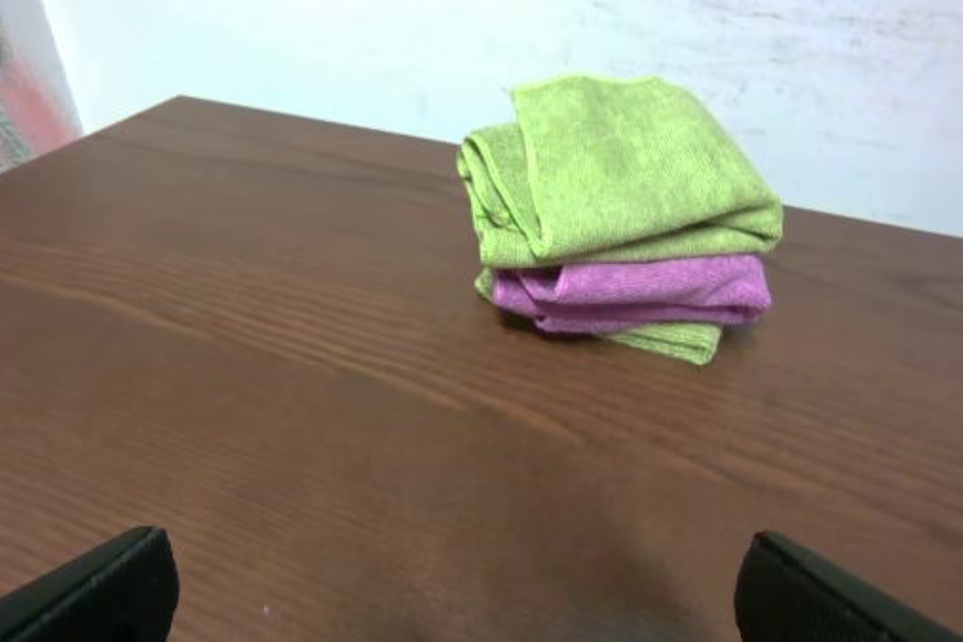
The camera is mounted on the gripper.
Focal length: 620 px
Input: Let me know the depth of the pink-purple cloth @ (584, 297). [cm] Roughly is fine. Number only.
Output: 32
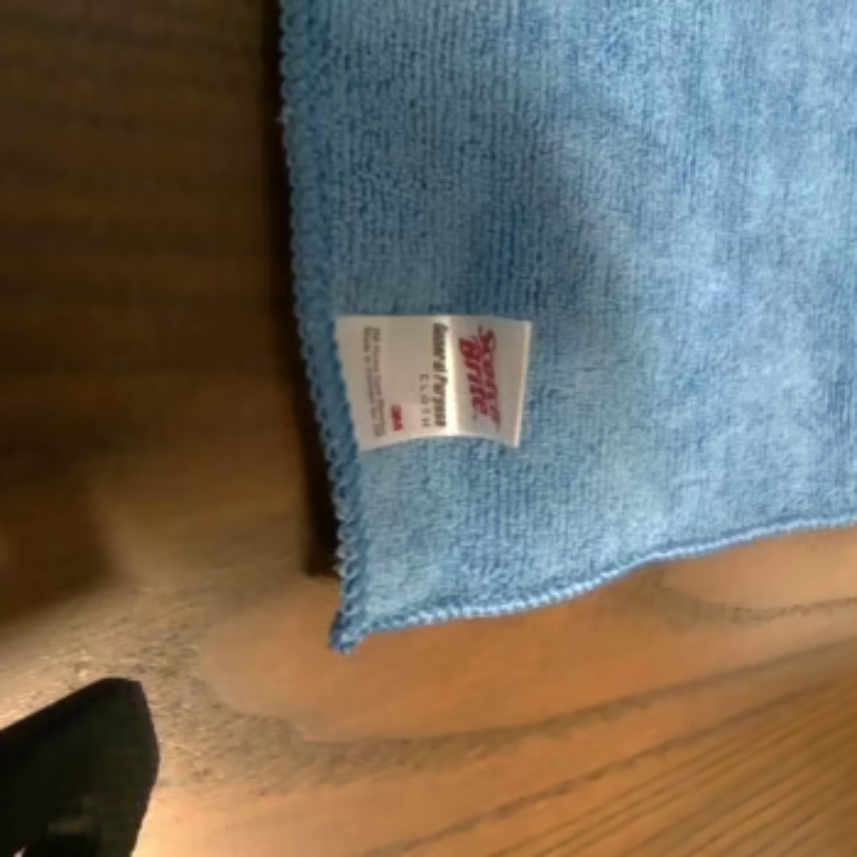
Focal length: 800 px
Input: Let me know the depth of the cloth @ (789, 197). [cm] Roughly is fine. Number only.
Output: 18
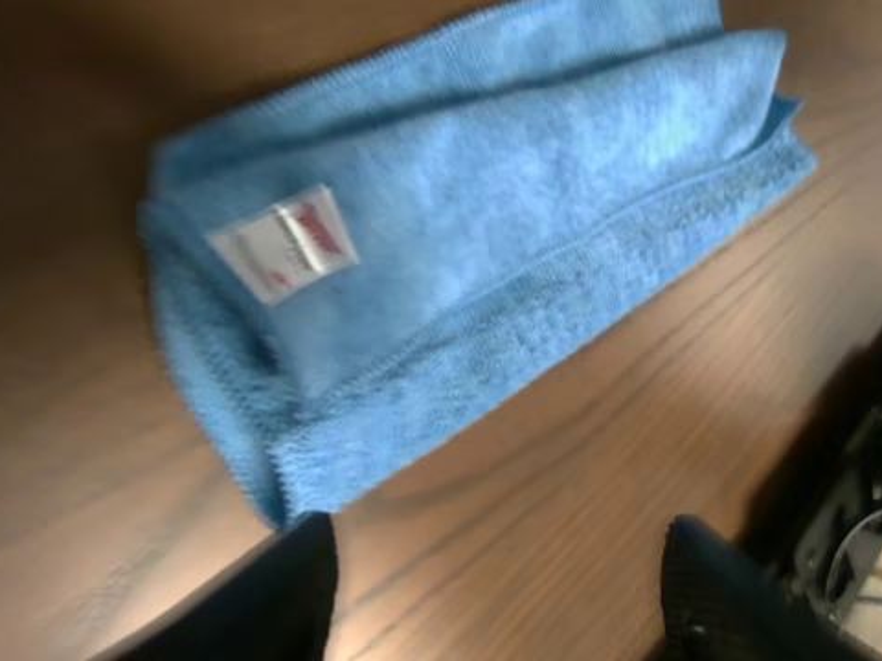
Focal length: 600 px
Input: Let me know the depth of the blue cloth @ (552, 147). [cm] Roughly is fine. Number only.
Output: 22
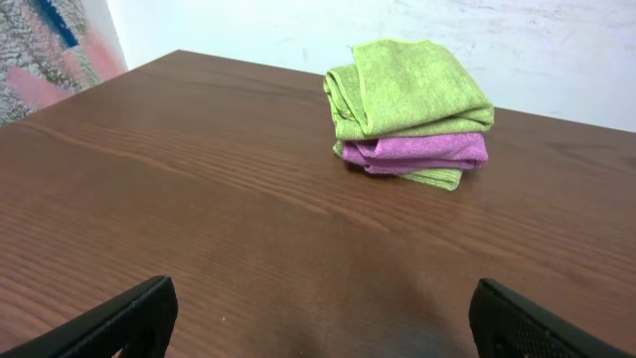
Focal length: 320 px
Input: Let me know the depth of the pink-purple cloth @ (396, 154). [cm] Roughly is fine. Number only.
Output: 32
